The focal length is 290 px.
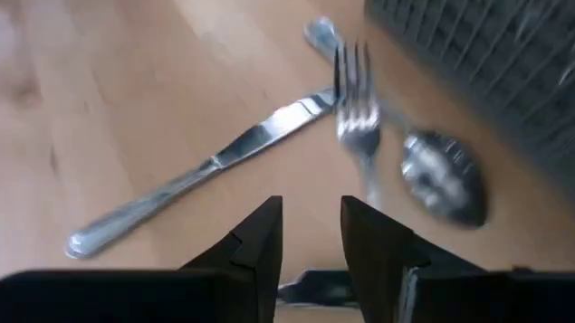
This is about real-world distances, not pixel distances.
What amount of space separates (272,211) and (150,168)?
0.155 meters

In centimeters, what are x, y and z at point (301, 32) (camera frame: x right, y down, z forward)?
(1.2, -10.5, 23.7)

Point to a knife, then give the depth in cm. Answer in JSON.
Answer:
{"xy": [206, 170], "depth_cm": 19.9}

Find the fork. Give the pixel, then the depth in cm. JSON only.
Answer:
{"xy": [359, 116], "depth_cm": 19.8}

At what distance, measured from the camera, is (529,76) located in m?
0.138

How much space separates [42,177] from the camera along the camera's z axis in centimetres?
22.3

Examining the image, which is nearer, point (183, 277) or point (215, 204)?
point (183, 277)

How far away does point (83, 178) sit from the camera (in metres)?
0.216

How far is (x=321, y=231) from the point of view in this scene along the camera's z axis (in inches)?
6.91

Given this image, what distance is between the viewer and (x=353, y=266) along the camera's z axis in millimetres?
92

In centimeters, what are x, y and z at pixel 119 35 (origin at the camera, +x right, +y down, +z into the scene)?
(-15.8, -11.8, 27.1)

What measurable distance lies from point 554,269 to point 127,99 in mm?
303

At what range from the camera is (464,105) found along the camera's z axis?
18.9 centimetres

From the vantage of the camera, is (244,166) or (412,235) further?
(244,166)

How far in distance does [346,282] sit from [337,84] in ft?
0.434

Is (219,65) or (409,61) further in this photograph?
(219,65)

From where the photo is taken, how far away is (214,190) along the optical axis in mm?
196

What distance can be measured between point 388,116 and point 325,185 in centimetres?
6.3

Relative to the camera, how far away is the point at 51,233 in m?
0.204
